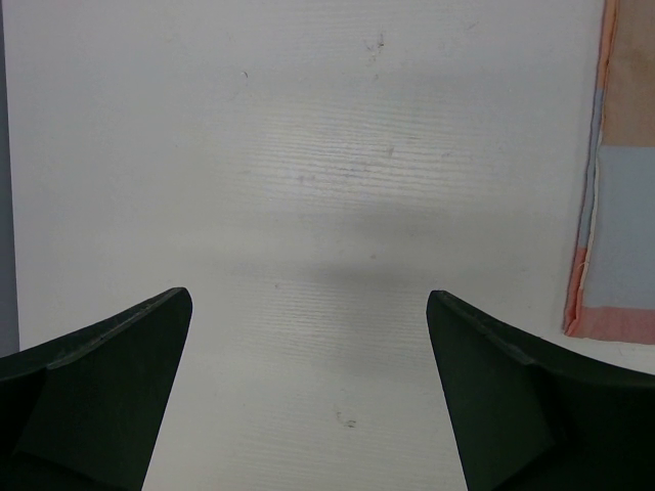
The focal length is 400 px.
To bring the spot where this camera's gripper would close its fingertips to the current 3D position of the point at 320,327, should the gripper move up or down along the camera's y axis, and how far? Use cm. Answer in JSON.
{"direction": "down", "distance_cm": 3.9}

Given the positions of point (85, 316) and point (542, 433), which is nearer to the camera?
point (542, 433)

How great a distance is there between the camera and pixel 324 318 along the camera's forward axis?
0.970 ft

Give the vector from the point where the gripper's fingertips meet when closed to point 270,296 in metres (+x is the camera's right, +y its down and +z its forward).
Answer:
(-0.034, 0.016, 0.150)

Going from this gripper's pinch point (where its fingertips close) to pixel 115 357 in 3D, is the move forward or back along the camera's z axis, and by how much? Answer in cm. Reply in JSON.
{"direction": "back", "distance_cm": 5.3}

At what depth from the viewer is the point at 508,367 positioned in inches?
3.35

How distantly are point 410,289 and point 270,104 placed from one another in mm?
164

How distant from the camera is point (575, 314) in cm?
26.4

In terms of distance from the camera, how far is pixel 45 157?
31.3cm

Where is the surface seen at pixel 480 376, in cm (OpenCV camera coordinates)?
(4.0, 3.1, 10.0)

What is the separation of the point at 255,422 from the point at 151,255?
15.5 centimetres

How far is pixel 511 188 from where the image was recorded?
26.5 centimetres

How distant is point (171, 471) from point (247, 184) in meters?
0.247

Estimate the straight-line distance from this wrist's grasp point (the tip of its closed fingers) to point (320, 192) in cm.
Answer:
14.7

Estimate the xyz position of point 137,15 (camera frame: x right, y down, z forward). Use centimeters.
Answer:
(-13.5, -17.2, 28.7)

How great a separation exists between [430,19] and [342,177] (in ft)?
0.382

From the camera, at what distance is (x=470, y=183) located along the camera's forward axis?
268 mm

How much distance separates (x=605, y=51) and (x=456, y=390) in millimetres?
248

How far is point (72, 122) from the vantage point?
305mm

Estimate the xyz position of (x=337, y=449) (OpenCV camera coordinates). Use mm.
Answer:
(11, 153, 308)

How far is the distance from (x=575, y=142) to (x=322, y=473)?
29.9cm

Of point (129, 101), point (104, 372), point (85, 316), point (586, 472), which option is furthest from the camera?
point (85, 316)

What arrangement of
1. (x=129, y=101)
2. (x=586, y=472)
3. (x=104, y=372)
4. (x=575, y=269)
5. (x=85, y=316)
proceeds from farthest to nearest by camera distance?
(x=85, y=316) → (x=129, y=101) → (x=575, y=269) → (x=104, y=372) → (x=586, y=472)

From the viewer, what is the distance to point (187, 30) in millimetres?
283

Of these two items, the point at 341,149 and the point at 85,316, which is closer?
the point at 341,149

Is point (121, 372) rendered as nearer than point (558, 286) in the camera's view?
Yes

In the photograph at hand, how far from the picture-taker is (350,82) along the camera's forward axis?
0.271 meters
